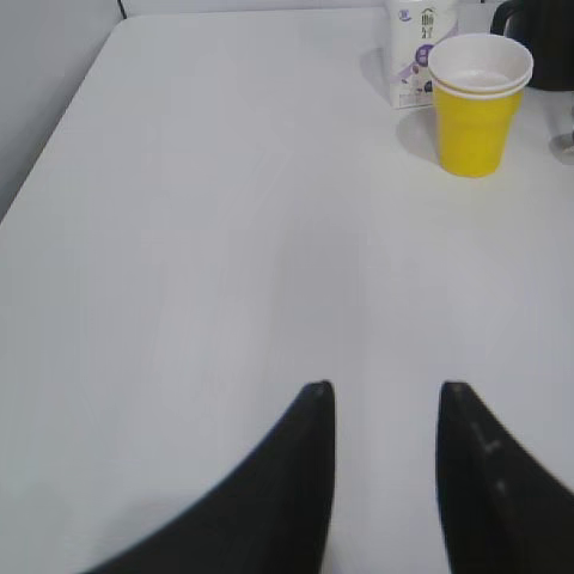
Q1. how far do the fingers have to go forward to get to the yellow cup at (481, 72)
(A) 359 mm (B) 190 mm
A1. A

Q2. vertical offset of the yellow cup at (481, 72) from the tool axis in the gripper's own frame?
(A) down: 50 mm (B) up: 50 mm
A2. B

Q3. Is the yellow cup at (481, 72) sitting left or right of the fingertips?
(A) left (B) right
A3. B

